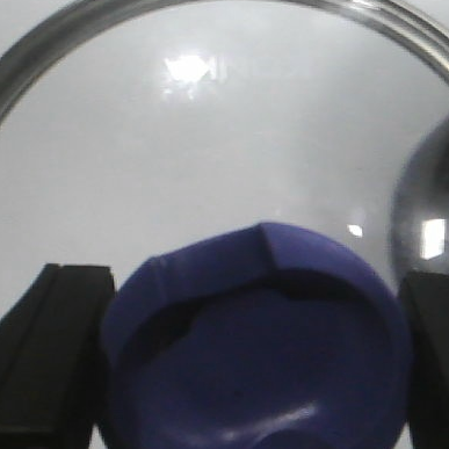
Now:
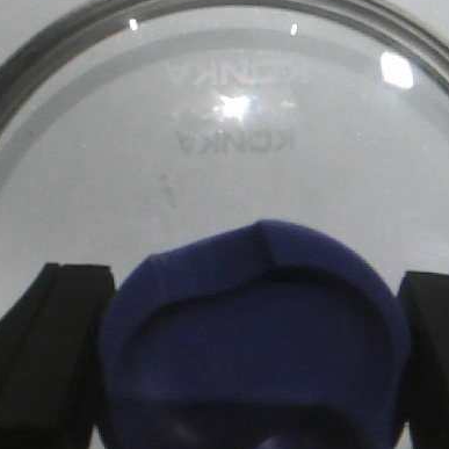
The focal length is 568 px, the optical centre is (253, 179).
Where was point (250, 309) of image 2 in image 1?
moved
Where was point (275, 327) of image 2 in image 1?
moved
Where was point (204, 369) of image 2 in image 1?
moved
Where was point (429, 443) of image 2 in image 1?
on the gripper
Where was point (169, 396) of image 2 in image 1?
moved
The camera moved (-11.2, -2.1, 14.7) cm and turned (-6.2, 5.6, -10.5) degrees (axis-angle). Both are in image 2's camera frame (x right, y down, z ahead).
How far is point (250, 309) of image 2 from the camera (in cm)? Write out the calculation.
In image 1: it moved, so can't triangulate
Depth by eye ≈ 9.0 cm
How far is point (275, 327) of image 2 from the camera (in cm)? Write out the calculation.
In image 1: it moved, so can't triangulate
Depth by eye ≈ 9.0 cm
